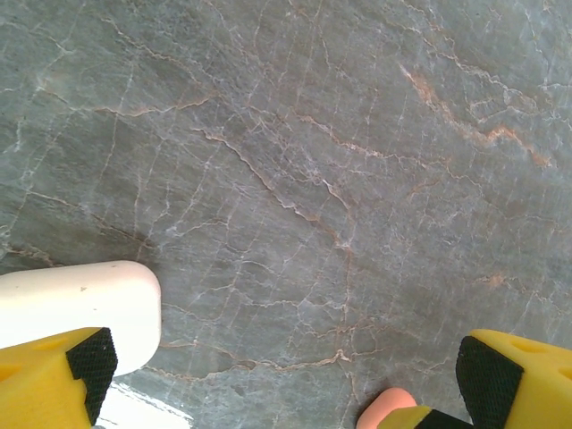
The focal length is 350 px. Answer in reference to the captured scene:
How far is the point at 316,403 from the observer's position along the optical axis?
206 millimetres

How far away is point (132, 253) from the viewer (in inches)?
5.66

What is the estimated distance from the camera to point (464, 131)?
0.742ft

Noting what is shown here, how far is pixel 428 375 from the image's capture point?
253mm

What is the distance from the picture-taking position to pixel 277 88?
161 millimetres

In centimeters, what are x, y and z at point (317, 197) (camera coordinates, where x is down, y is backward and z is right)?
(-0.9, -18.2, 1.9)

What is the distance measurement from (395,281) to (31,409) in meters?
0.195

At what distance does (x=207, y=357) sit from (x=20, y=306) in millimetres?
84

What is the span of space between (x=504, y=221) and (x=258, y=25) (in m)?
0.229

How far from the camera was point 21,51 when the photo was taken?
0.382 ft

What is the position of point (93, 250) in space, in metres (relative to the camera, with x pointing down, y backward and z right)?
(0.014, -0.137, -0.074)

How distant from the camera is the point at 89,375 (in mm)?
83

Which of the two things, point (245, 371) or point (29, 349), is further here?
point (245, 371)

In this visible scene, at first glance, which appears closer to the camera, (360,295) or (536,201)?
(360,295)

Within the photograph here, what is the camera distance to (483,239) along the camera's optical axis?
0.839 feet

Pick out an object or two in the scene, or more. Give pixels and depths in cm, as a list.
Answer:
- white case (81, 308): 11.9 cm

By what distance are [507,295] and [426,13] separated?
22.5cm

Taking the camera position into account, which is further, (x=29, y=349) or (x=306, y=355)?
(x=306, y=355)
